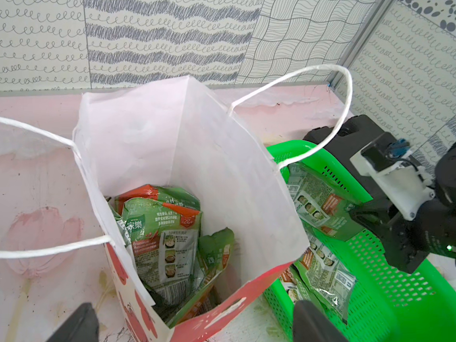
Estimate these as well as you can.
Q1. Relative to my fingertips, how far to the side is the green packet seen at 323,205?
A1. Right by 20.4 cm.

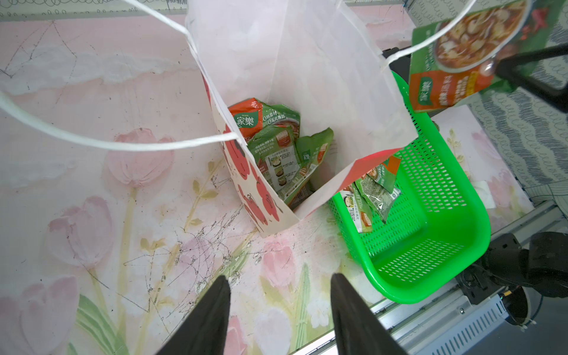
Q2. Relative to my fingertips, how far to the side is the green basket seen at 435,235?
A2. Right by 31.2 cm.

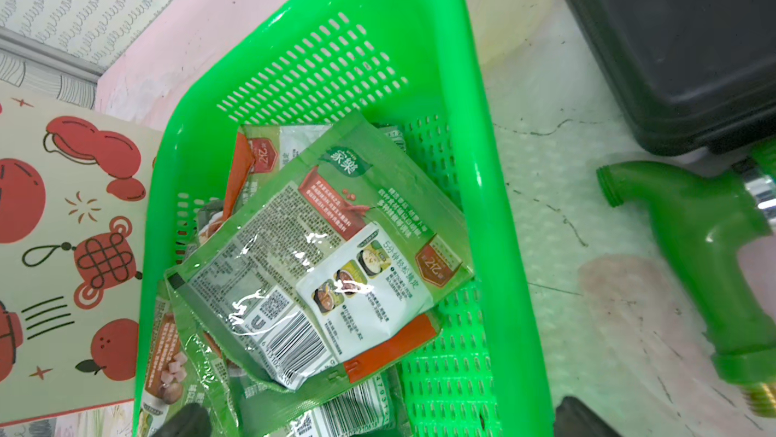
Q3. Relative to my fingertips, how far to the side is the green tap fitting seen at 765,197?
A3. Right by 14.4 cm.

